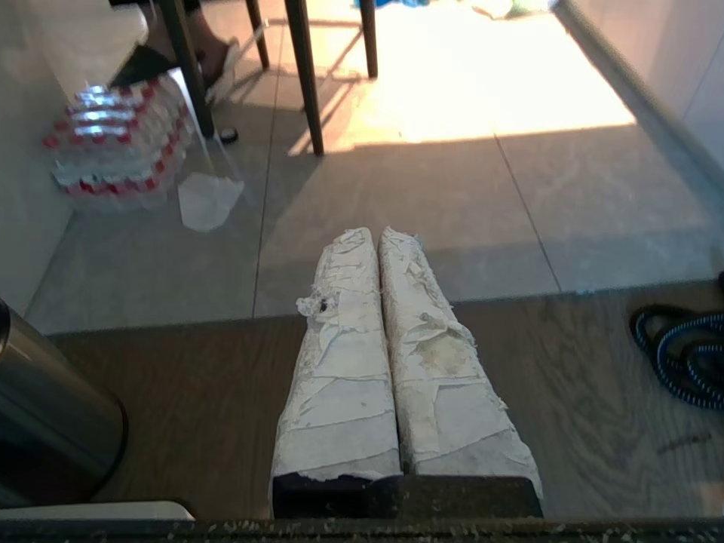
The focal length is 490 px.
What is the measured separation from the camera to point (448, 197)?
1160mm

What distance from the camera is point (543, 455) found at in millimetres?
763

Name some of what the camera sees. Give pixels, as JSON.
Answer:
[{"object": "coiled black cable", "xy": [716, 362]}]

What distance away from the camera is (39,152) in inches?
43.02

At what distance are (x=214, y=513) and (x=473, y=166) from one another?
3.148ft

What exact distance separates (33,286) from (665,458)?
125.4 cm

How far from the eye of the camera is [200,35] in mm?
1267

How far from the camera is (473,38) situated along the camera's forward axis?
168.9cm

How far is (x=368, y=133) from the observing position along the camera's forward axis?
1.357 metres

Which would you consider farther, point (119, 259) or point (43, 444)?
point (119, 259)

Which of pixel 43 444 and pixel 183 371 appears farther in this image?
pixel 183 371

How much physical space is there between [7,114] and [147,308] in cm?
52.0

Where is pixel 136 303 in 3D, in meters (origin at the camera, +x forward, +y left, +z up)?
(1.006, 0.478, -0.068)

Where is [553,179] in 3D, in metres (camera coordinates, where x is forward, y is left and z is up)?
(1.182, -0.460, 0.221)

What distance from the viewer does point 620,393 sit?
822 mm

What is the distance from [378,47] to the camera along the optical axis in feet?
5.577

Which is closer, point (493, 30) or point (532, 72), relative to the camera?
point (532, 72)

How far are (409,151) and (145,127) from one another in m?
0.662
